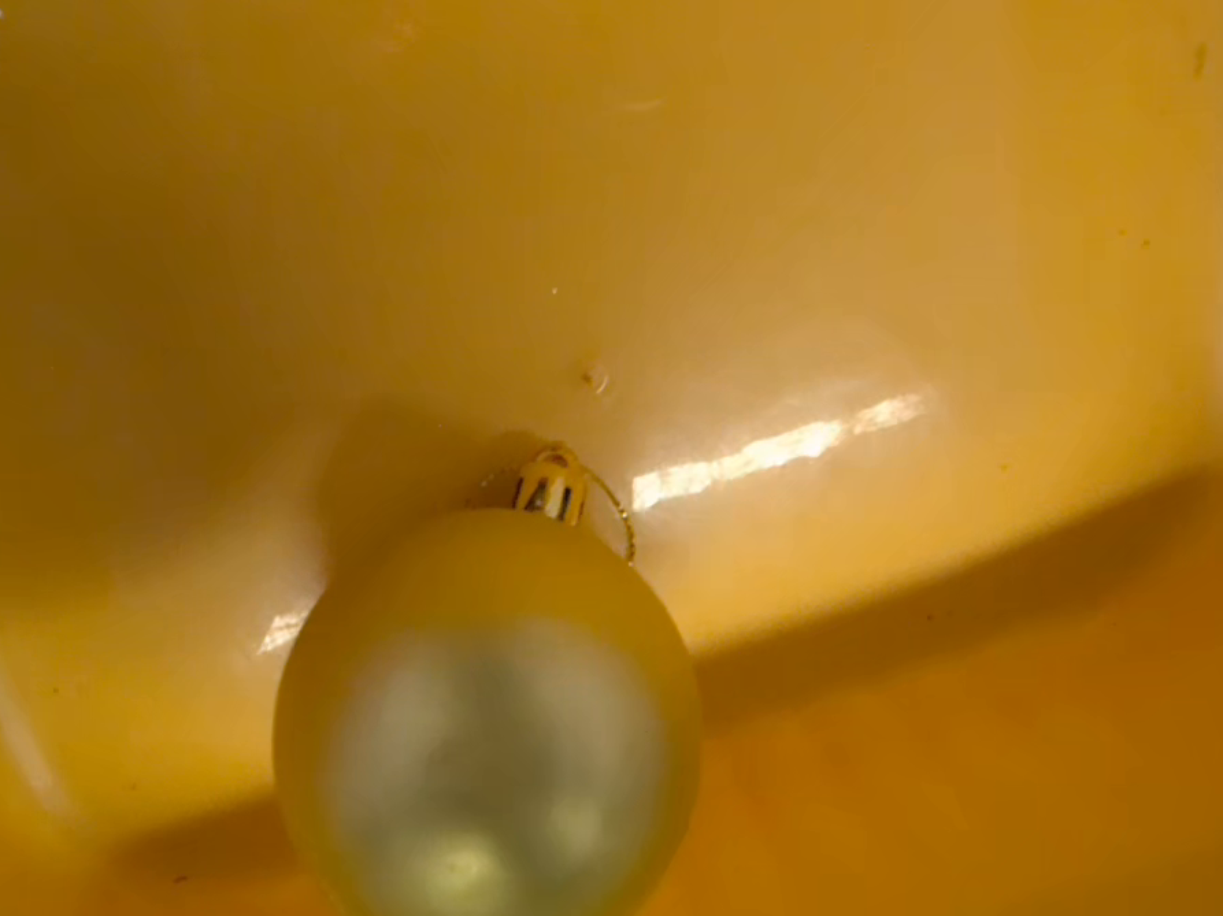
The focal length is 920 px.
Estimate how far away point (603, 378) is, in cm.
14.8
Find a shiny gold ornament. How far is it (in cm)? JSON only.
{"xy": [489, 714], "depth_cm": 11.8}
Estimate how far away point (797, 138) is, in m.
0.140
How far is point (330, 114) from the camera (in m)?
0.131
